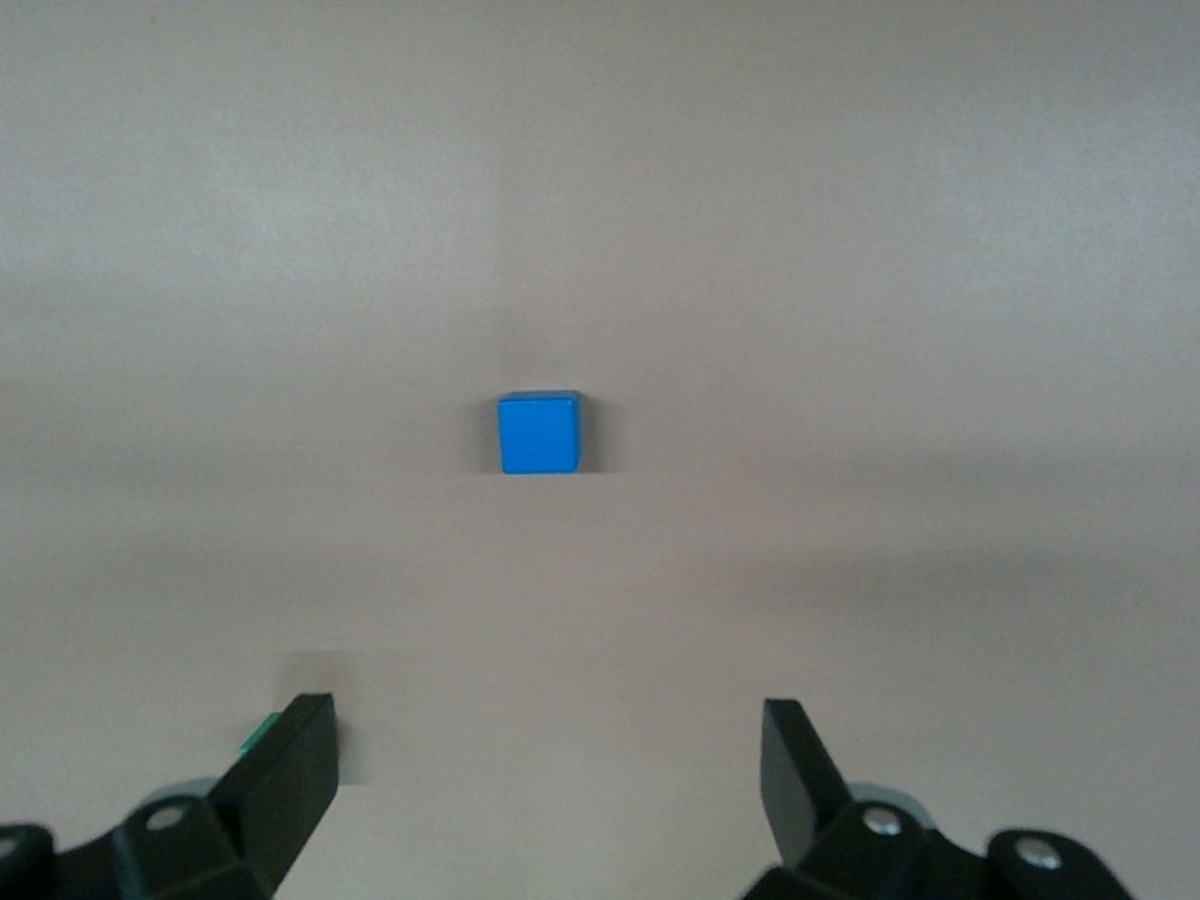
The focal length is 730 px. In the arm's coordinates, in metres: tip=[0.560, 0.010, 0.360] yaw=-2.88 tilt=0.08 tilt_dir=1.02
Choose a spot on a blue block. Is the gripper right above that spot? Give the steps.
Blue block: pixel (539, 420)
Where the gripper would land: (614, 448)
Offset right in the image ≈ -0.048 m
Offset up in the image ≈ 0.027 m
Image right, in the arm's axes = (cos(yaw), sin(yaw)) = (cos(-2.88), sin(-2.88)) = (-0.966, -0.259)
Image up, in the arm's axes = (-sin(yaw), cos(yaw)) = (0.259, -0.966)
Move = offset right · image right + offset up · image up = -0.048 · (-0.966, -0.259) + 0.027 · (0.259, -0.966) = (0.053, -0.014) m
New position = tip + move = (0.560, 0.010) + (0.053, -0.014) = (0.613, -0.004) m
Length of the move = √(0.053² + (-0.014)²) = 0.055 m
Lined up (within 0.02 m)? 0.055 ≥ 0.02, so no
